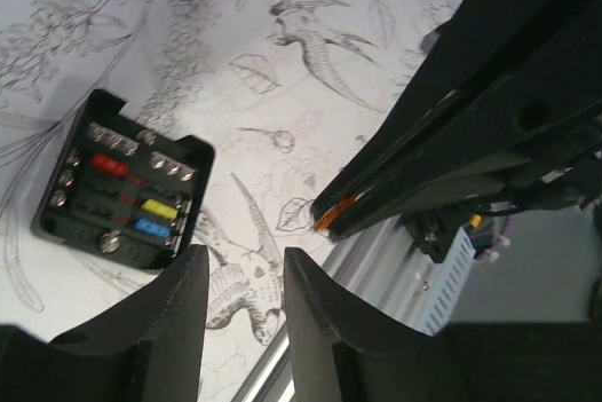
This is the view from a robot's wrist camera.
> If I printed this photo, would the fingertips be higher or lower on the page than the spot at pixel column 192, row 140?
Lower.
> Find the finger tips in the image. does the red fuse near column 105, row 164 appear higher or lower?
Higher.
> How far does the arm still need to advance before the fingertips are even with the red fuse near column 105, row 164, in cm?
9.4 centimeters.
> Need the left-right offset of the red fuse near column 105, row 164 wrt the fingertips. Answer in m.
0.074 meters left.
